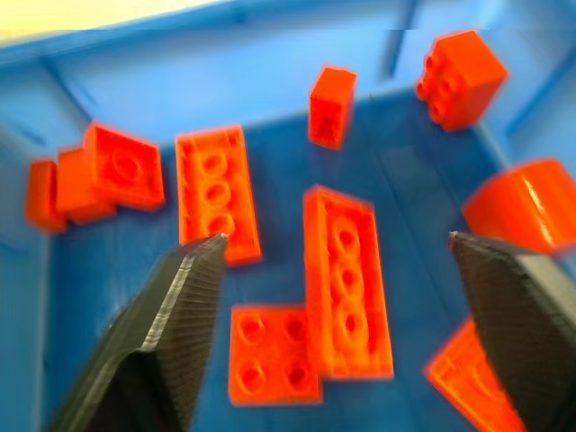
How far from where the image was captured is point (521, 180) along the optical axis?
132 mm

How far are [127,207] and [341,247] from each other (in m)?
0.10

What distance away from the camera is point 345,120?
0.17 m

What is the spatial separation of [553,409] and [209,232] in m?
0.12

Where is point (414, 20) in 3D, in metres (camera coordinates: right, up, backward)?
(0.061, 0.092, -0.165)

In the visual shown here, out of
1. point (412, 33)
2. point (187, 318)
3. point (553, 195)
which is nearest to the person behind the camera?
point (187, 318)

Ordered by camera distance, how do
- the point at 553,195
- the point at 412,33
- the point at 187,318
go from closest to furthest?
the point at 187,318, the point at 553,195, the point at 412,33

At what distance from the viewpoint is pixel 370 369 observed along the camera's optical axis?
124 mm

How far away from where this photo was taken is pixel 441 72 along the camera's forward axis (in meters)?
0.17

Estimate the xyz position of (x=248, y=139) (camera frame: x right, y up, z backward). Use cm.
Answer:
(-1.7, 3.8, -17.6)

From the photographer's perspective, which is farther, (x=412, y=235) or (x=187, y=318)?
(x=412, y=235)

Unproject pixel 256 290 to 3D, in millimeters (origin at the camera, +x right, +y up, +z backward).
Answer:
(-11, -30, -143)

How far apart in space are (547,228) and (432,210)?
0.05 m

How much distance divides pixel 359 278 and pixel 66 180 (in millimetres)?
133

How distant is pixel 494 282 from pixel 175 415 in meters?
0.07

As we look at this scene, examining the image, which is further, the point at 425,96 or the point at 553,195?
the point at 425,96

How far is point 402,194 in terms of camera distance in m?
0.16

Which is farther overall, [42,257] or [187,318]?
[42,257]

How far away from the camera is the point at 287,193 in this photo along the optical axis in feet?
0.53

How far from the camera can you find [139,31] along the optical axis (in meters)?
0.13

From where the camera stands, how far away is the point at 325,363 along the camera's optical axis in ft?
0.38

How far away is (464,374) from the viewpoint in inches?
4.75

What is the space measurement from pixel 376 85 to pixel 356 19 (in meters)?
0.04
